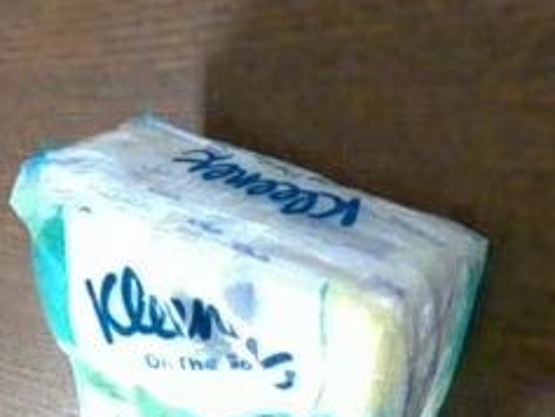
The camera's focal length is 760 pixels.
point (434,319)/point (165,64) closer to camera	point (434,319)
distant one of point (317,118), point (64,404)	point (64,404)
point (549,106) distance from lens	7.6 cm
